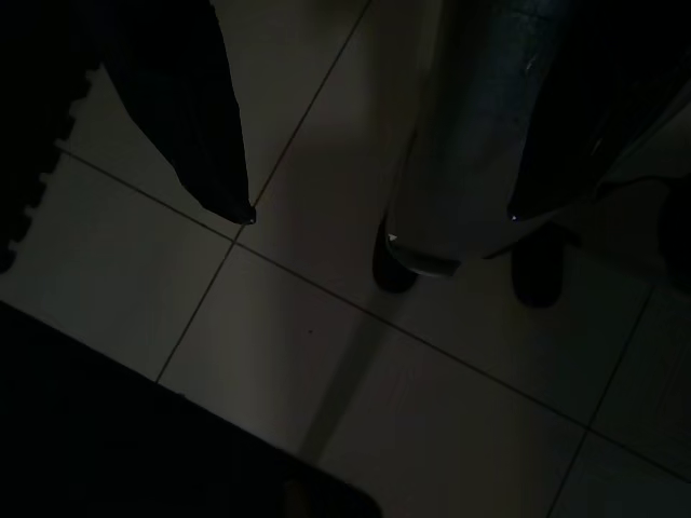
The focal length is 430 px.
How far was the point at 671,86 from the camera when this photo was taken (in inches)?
2.62

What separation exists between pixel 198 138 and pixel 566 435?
0.69 metres

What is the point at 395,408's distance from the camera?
0.61 m

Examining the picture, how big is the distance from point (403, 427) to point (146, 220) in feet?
1.56

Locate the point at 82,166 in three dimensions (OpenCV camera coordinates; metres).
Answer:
(-0.392, -0.155, 0.637)

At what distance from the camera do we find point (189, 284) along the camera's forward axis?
2.031 ft

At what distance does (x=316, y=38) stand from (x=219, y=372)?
20.43 inches

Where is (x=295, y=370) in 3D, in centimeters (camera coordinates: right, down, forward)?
(-7.0, 14.3, 61.1)

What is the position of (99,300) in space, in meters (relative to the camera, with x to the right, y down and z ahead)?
(-0.353, 0.044, 0.617)

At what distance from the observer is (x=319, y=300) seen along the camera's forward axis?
0.62m

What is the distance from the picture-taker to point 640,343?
620 mm

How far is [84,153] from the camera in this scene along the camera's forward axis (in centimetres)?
63.9

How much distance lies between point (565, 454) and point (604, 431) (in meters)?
0.07

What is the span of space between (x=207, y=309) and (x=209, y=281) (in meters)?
0.04

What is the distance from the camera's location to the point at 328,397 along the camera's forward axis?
0.61 m

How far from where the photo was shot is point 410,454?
60.6 centimetres

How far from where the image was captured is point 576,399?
61.4 centimetres

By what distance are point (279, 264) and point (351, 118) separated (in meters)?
0.24
